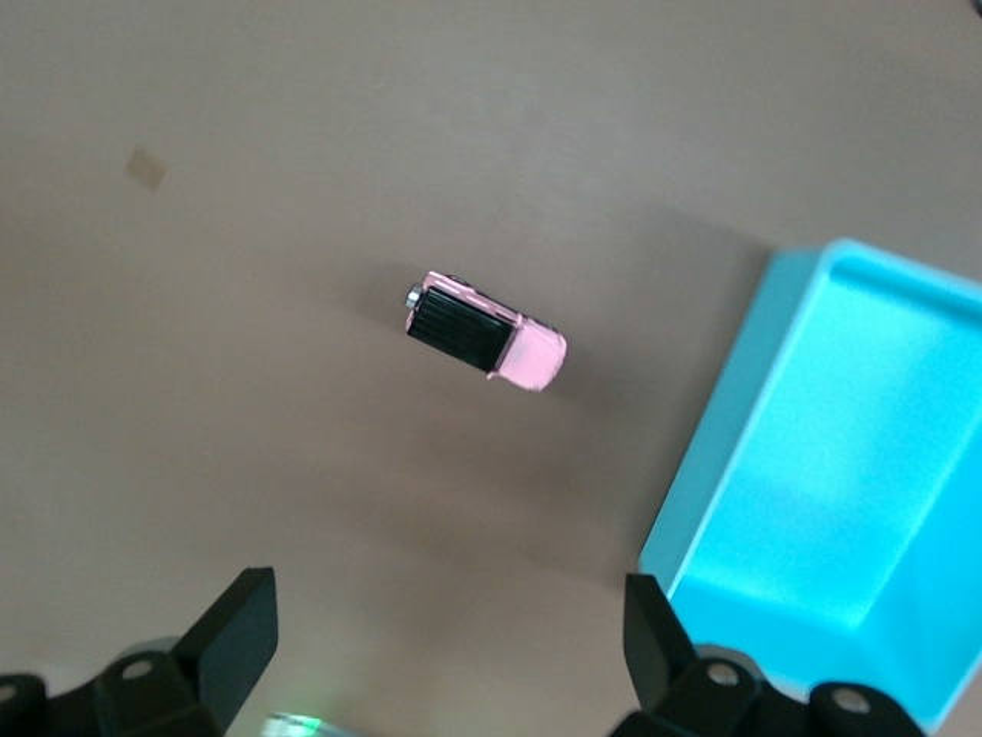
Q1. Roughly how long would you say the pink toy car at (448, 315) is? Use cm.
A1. 12.8 cm.

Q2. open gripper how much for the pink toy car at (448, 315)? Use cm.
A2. 5.1 cm.

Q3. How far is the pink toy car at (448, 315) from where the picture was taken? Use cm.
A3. 43.2 cm.

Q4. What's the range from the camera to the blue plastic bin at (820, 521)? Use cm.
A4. 52.6 cm.

